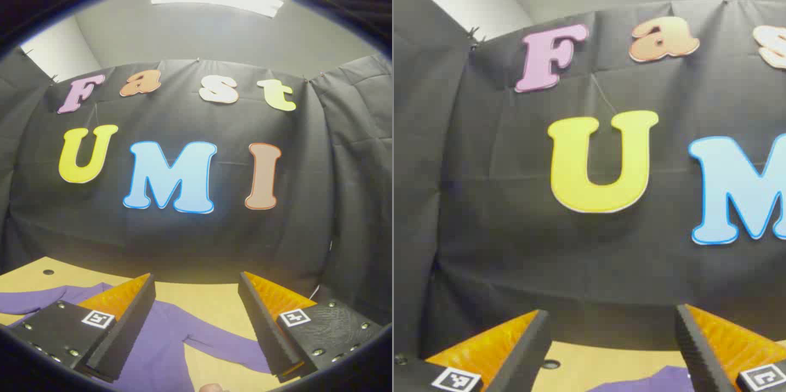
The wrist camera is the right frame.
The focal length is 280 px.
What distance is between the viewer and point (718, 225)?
66.8cm

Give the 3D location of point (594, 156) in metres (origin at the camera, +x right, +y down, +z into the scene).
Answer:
(0.013, -0.142, 0.860)

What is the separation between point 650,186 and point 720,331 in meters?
0.68

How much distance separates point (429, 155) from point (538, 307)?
84.8cm

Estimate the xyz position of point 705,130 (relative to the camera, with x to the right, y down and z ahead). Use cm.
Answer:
(34.5, -22.3, 74.0)

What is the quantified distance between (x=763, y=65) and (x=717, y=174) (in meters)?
0.51

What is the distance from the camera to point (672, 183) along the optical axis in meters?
0.74

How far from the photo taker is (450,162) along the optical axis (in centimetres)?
109.9

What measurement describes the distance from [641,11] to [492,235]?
1.25 m

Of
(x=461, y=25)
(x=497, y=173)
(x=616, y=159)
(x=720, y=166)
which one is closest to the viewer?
(x=720, y=166)

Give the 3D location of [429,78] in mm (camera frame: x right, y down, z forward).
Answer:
(-785, -622, 1023)

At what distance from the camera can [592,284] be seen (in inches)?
30.17

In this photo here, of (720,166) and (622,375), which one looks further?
(720,166)

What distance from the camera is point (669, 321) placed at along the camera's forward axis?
671 mm

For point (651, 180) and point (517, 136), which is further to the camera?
point (517, 136)

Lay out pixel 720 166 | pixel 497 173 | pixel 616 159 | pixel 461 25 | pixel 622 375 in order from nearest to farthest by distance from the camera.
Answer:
pixel 622 375, pixel 720 166, pixel 616 159, pixel 497 173, pixel 461 25

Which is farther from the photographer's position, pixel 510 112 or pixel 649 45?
pixel 510 112

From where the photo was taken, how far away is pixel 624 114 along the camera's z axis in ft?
2.79

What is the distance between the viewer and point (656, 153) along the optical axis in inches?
30.79

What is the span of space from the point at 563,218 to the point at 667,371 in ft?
1.95

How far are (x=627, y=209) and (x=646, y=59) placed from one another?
64.6 cm

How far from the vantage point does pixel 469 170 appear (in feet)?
3.41

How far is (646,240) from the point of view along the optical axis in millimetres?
737
